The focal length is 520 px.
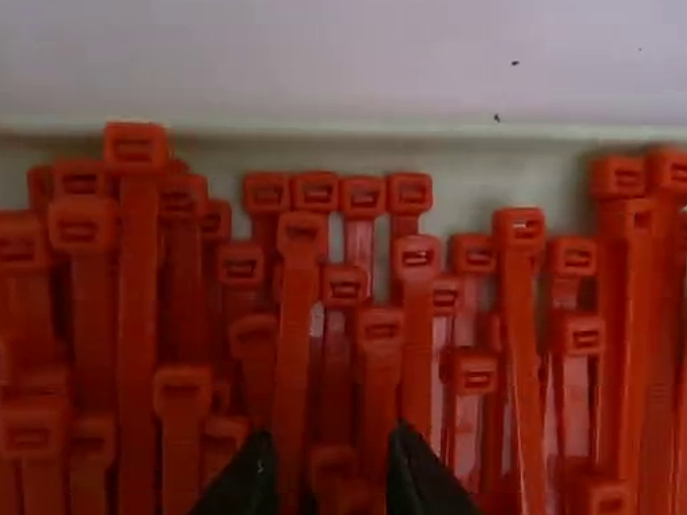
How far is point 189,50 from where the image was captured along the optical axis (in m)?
0.11

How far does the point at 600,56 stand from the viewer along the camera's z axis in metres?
0.12

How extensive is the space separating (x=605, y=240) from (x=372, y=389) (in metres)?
0.06

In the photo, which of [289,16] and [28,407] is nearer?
[28,407]

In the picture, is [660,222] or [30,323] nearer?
[30,323]

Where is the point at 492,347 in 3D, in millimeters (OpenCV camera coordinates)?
(30, 18, 107)

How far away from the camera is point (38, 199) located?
9.1 centimetres

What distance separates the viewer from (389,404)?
10.1cm

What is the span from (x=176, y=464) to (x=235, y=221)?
4.6cm

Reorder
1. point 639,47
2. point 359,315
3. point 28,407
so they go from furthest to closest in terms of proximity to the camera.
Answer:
point 639,47, point 359,315, point 28,407

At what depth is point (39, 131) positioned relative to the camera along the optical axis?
0.09 m

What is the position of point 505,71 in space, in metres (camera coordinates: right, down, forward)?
(0.036, -0.041, 0.117)

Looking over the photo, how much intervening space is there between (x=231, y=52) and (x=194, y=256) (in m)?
0.04

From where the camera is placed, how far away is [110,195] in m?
0.09

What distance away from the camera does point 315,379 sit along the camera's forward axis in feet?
0.33

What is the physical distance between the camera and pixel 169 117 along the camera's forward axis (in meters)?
0.10

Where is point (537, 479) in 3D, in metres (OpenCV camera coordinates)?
(0.039, 0.045, 0.105)

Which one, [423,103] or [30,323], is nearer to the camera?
[30,323]

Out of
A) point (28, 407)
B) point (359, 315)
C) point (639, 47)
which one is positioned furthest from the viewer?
point (639, 47)

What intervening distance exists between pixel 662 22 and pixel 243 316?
0.12 metres

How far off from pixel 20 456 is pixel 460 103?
10.6cm

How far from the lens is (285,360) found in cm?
9.7
